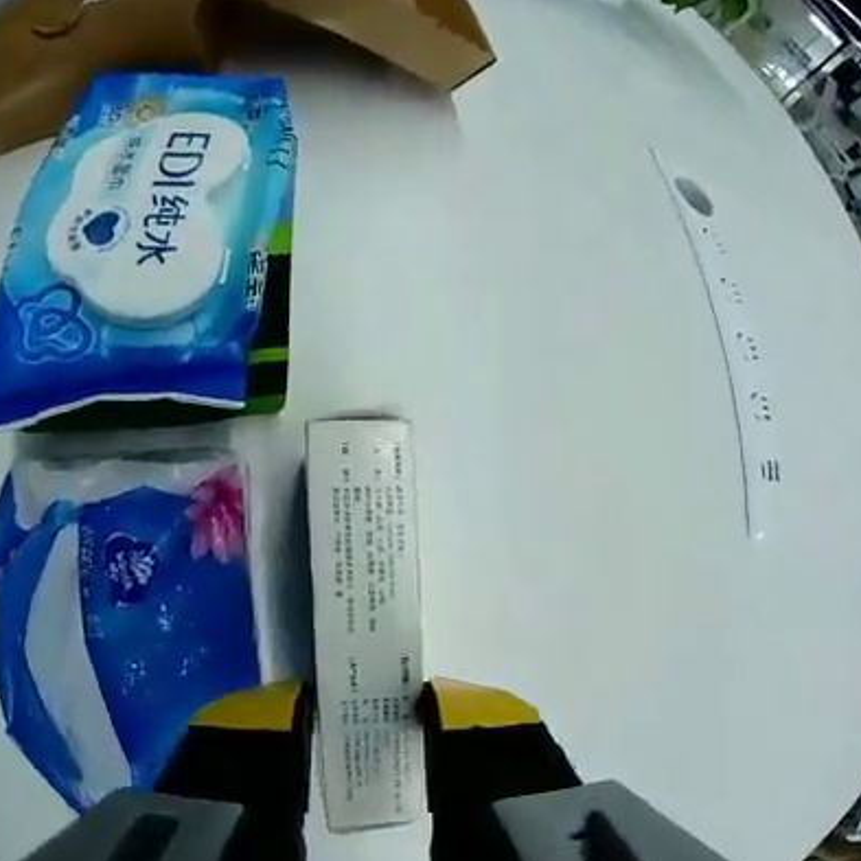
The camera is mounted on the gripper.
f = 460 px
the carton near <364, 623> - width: 0.027 metres
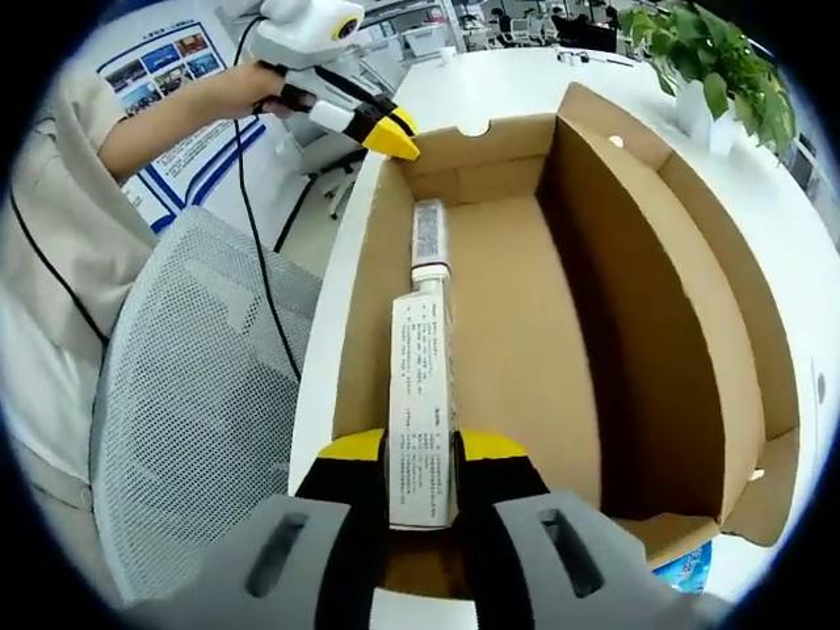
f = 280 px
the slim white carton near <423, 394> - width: 0.028 metres
